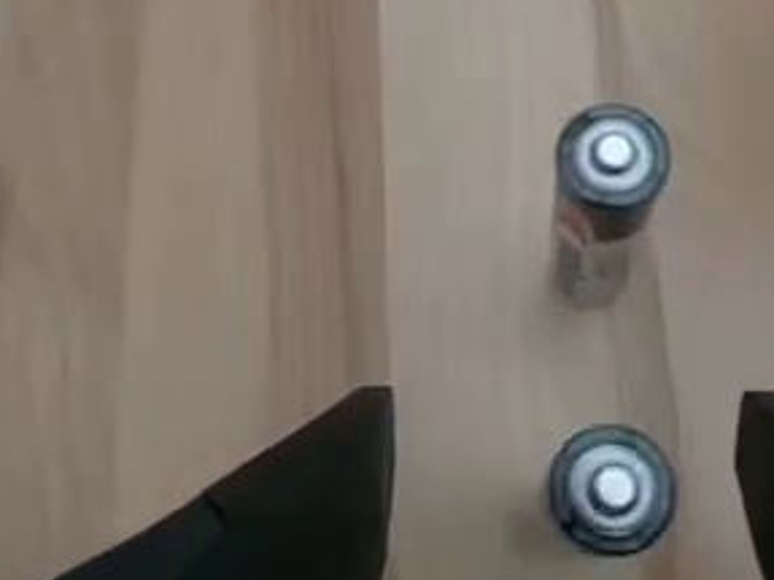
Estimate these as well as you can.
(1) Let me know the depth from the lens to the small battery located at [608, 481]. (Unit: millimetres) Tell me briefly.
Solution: Depth: 91 mm.
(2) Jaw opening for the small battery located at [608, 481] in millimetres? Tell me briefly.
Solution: Somewhere near 13 mm.
